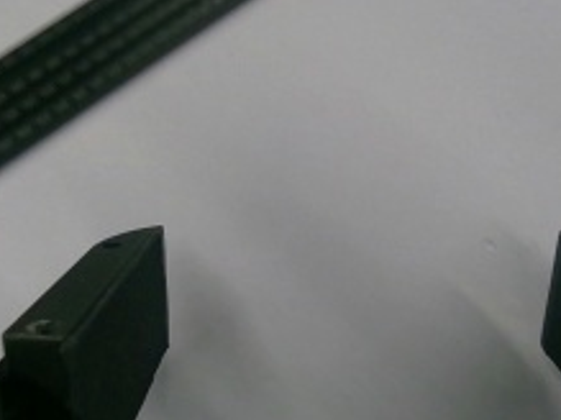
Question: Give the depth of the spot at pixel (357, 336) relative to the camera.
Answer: Roughly 110 millimeters.

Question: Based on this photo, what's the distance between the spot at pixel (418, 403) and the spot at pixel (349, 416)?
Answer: roughly 14 millimeters

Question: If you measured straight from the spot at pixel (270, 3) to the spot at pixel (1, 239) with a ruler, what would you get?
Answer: Estimated: 88 millimeters.

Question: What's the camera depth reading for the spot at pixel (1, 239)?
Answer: It's 119 millimeters away.

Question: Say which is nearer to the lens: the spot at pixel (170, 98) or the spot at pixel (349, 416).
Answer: The spot at pixel (349, 416) is closer to the camera.

